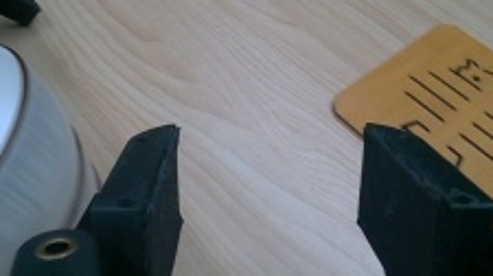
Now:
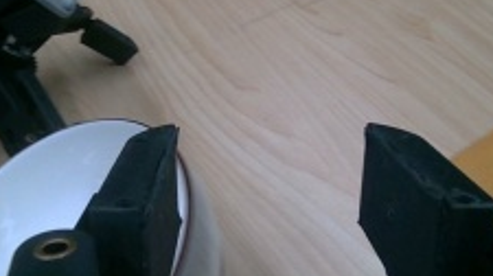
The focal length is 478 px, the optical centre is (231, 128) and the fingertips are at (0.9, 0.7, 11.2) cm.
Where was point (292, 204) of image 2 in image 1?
[193, 142]
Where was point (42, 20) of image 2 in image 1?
out of view
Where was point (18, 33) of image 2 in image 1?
out of view
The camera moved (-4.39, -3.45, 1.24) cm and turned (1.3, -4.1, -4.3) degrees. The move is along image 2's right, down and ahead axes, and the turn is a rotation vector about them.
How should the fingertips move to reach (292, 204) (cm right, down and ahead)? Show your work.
Same point in image 1: (193, 142)
Lens distortion: small
With the camera's turn undone = (193, 142) rotated by (-1.3, 4.1, 4.3) degrees = (226, 151)
Parallax in x = 226 − 292 = -66 px
Pixels from centre = 226 − 231 = -5 px
Depth = (focal length × move right − pixels from centre × move ahead) ÷ parallax = (478 × (-4.39) − (-5) × 1.24) ÷ (-66) = (-2098.42 − (-6.2)) ÷ (-66) = -2092.22 ÷ (-66) = 31.7 cm
Right of the camera = (x − centre x) × depth ÷ focal length = (292 − 231) × 31.7 ÷ 478 = 4.0 cm
Down from the camera = (y − centre y) × depth ÷ focal length = (204 − 128) × 31.7 ÷ 478 = 5.0 cm
Offset = (right, down, depth) − fingertips = (4.0, 5.0, 31.7) − (0.9, 0.7, 11.2) = (3.1, 4.3, 20.5) cm
If I closed now, would that point be between the fingertips? no
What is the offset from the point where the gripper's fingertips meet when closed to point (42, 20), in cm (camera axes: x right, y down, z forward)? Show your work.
Same point in image 1: out of view, so can't triangulate
Depth ≈ 27.7 cm
Right of the camera = (x − centre x) × depth ÷ focal length = (42 − 231) × 27.7 ÷ 478 = -11.0 cm
Down from the camera = (y − centre y) × depth ÷ focal length = (20 − 128) × 27.7 ÷ 478 = -6.3 cm
Offset = (right, down, depth) − fingertips = (-11.0, -6.3, 27.7) − (0.9, 0.7, 11.2) = (-11.9, -7.0, 16.5) cm
If I closed now, would that point be between the fingertips? no
